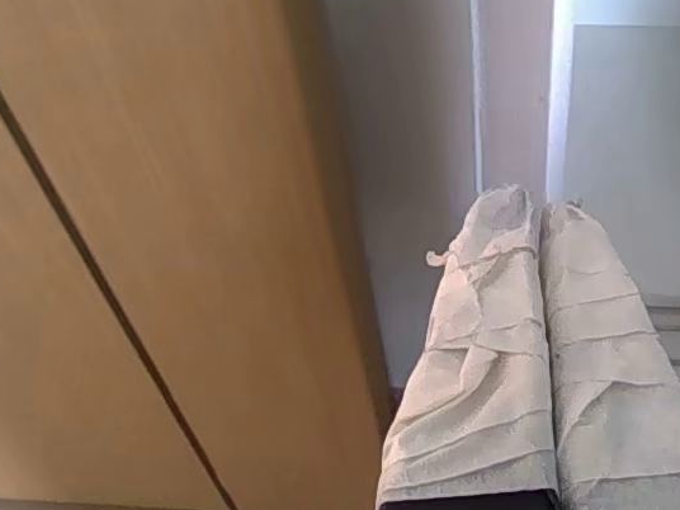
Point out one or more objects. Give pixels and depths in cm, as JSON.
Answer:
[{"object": "tan wooden door", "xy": [19, 103], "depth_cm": 66.6}]

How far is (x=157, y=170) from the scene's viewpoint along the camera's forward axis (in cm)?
69.7

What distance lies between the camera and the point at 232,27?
0.570 m

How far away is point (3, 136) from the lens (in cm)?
70.0

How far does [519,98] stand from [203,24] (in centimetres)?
31.5

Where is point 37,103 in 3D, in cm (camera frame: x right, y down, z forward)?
(-22.8, -11.6, 66.2)

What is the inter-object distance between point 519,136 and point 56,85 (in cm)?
41.0

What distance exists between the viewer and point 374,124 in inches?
31.32

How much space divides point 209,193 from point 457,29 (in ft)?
0.825

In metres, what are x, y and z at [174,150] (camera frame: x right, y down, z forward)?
(-0.128, -0.083, 0.674)

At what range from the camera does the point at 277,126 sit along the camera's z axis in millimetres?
630

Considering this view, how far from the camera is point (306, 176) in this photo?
2.188 feet

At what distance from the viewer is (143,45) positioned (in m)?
0.597

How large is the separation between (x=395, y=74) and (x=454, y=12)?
86 mm

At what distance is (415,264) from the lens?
0.944 meters
